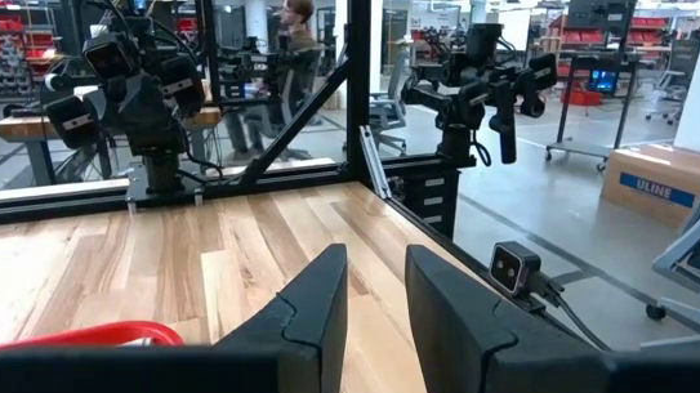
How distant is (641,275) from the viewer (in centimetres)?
189.1

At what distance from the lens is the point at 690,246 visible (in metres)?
1.17

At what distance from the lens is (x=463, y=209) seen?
2.64 meters

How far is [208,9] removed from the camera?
60.39 inches

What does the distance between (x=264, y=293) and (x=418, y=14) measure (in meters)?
4.59

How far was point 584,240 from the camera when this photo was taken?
2.21 meters

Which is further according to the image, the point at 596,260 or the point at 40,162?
the point at 596,260

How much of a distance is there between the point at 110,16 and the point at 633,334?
1.84 m

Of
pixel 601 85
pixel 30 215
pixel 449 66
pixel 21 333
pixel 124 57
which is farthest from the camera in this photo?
pixel 601 85

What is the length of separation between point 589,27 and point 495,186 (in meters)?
1.61

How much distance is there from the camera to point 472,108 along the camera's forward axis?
86.1 centimetres

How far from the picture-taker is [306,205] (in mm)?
731

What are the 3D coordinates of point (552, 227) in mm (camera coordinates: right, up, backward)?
(1144, -175, -2368)

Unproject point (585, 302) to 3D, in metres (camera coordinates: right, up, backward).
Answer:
(0.966, -0.434, -1.714)

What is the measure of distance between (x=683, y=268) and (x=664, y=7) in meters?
4.21

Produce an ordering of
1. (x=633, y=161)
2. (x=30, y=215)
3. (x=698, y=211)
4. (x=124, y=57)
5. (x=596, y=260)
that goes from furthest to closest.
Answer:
(x=633, y=161) > (x=596, y=260) > (x=698, y=211) > (x=30, y=215) > (x=124, y=57)

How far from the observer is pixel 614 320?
62.83 inches

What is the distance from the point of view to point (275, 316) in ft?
0.23

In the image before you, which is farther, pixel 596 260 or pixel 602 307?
pixel 596 260

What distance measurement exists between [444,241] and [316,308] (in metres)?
0.54

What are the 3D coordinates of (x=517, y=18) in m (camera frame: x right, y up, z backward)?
(1.773, 1.885, -4.405)

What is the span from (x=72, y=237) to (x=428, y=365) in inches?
26.61

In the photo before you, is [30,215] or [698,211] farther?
[698,211]
